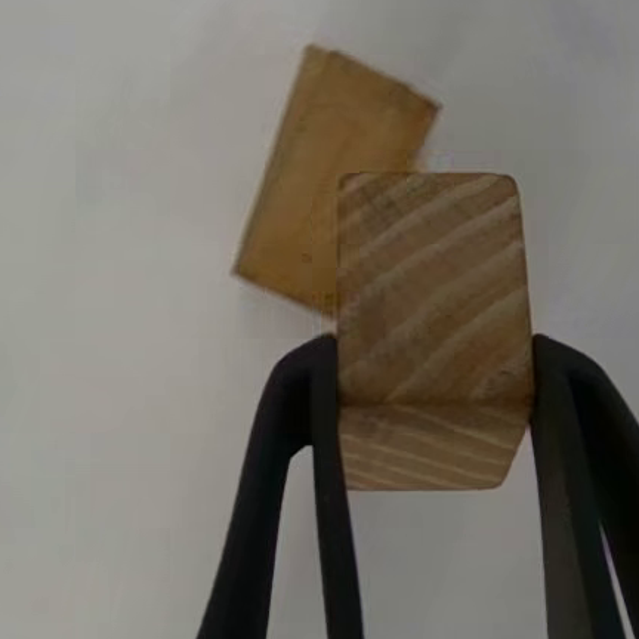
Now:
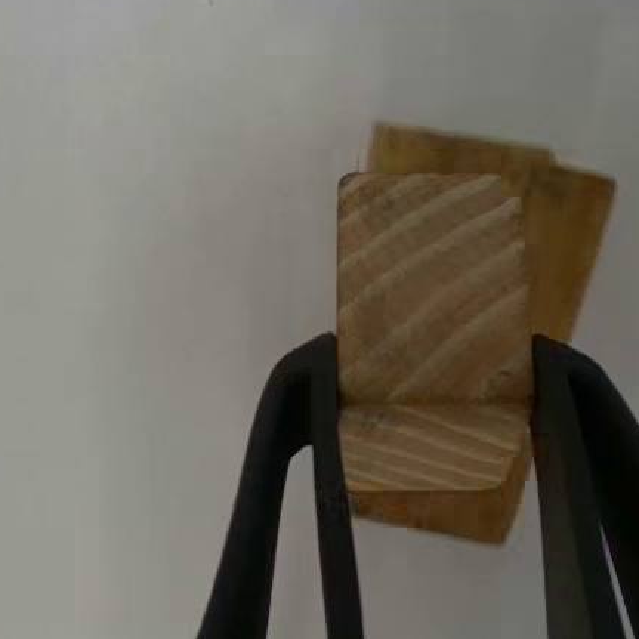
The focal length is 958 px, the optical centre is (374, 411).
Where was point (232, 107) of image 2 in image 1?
[218, 21]
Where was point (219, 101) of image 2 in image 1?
[210, 15]
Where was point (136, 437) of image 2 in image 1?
[106, 232]
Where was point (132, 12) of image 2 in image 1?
out of view
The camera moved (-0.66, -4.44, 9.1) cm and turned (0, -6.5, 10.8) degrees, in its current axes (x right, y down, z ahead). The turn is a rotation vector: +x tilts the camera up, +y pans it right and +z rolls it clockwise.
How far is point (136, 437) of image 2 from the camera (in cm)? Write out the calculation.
In image 1: (106, 232)
Lens distortion: small
With the camera's turn undone = (106, 232) rotated by (0, 6.5, -10.8) degrees = (192, 279)
Disparity in y = 279 − 437 = -158 px
Pixels from centre = 279 − 411 = -132 px
Depth = (focal length × move down − pixels from centre × move ahead) ÷ disparity = (958 × (-4.44) − (-132) × 9.1) ÷ (-158) = (-4253.52 − (-1201.2)) ÷ (-158) = -3052.32 ÷ (-158) = 19.3 cm
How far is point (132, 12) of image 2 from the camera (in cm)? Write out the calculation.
In image 1: out of view, so can't triangulate
Estimated depth ≈ 16.8 cm
